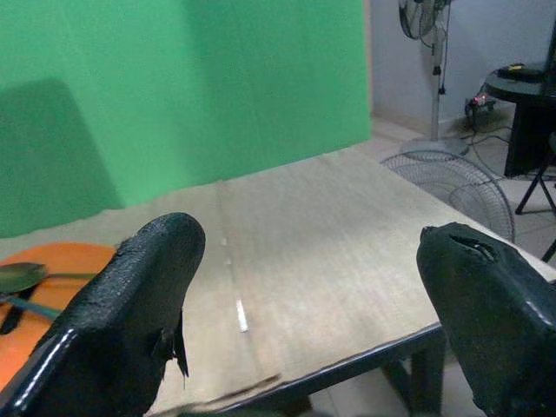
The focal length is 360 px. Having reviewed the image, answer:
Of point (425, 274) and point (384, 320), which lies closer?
point (425, 274)

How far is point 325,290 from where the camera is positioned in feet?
0.940

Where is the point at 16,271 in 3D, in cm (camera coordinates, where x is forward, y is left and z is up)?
(36.0, 27.0, -6.4)

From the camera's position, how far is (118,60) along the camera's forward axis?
0.423 metres

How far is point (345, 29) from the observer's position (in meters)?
0.470

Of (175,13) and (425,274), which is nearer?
(425,274)

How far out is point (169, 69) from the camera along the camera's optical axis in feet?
1.446

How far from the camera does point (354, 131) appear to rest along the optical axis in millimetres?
541

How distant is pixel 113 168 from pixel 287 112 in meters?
0.250

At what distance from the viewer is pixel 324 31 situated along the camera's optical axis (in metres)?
0.464

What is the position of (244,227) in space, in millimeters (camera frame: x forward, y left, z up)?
(401, 41, -20)

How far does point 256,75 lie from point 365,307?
34.0 cm

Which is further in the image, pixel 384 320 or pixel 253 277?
pixel 253 277

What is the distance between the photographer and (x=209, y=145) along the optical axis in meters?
0.496

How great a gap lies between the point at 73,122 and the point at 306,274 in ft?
1.156

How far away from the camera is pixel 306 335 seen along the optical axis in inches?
9.86

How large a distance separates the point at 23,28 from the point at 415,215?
46.7 centimetres

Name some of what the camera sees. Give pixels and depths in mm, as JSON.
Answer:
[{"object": "dark spoon", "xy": [22, 276], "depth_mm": 352}]
